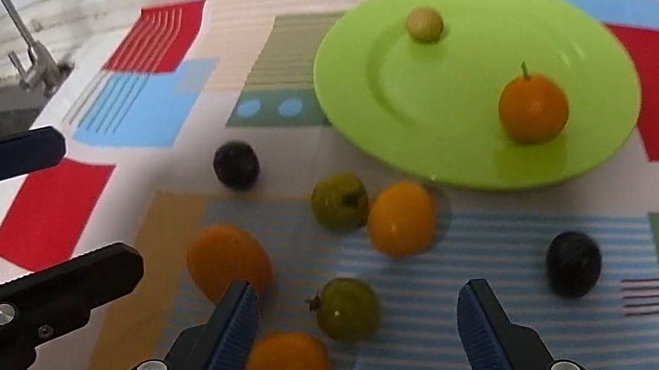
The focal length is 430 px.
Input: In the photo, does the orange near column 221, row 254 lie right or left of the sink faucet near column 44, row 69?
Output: right
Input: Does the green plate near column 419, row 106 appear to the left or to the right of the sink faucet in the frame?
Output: right
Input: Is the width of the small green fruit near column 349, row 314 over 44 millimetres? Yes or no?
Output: No.
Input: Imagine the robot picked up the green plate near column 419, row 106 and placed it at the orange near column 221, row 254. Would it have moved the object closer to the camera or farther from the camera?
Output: closer
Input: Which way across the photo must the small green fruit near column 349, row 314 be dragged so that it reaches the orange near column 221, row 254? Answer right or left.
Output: left
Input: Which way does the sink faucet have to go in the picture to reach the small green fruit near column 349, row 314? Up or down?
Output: down
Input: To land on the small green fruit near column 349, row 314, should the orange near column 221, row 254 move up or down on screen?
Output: down
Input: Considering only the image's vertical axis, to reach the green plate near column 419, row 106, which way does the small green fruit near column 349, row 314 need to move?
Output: up
